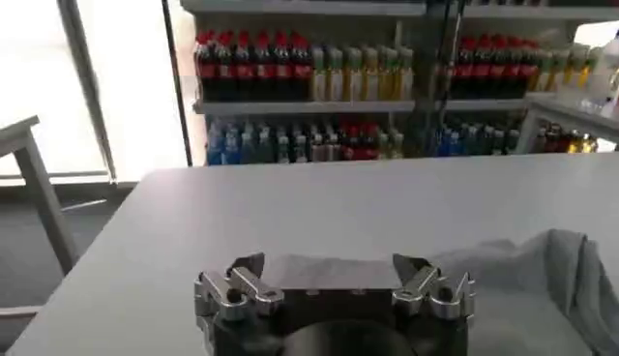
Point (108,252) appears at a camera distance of 1 ft.
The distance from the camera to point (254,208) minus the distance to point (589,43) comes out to -4 ft.
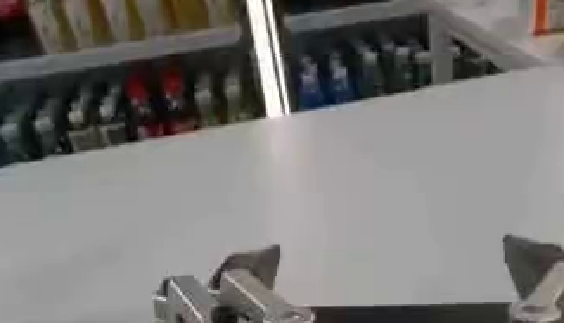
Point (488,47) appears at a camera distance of 3 ft.
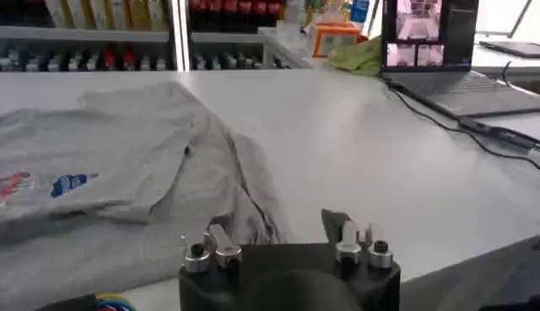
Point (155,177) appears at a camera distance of 1 ft.
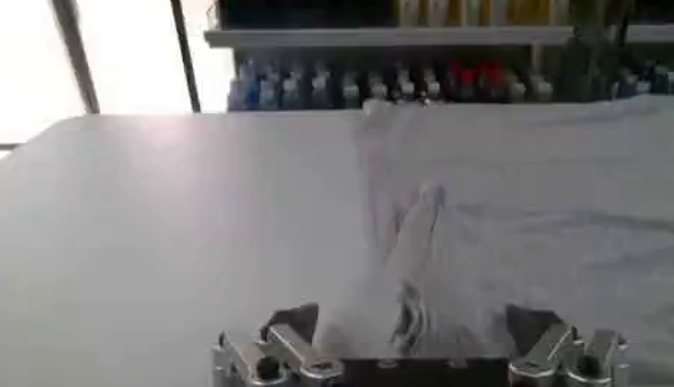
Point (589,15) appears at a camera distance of 4 ft.
